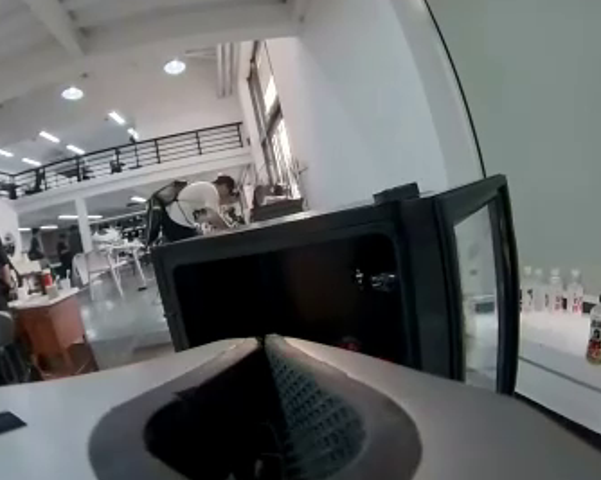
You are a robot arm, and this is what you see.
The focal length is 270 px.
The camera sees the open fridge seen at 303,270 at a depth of 705 millimetres.
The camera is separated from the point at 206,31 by 2002 millimetres.
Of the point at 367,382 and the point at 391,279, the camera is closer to the point at 367,382.
